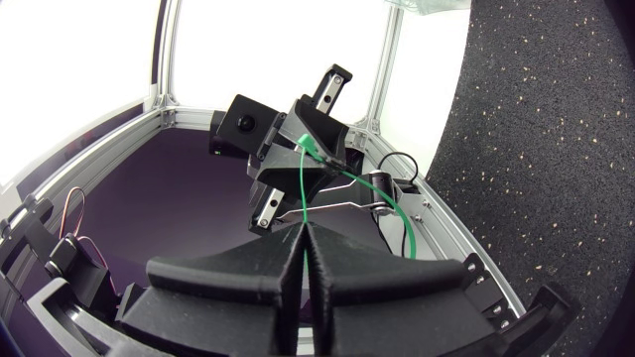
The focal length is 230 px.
The photo places pixel (213,107) at a depth of 721 mm.
Pixel (213,107) and pixel (206,109) sit about 37 mm from each other.
As the crow flies, pixel (419,247) to pixel (223,54) is 800 mm.
